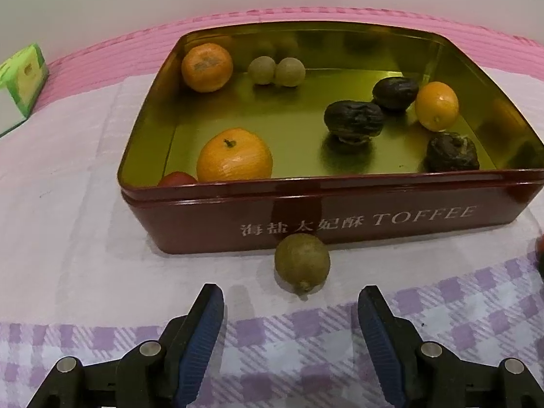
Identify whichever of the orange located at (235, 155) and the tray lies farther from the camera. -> The orange.
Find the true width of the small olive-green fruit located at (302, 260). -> 0.025 m.
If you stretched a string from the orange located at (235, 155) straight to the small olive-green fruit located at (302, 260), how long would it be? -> 0.062 m.
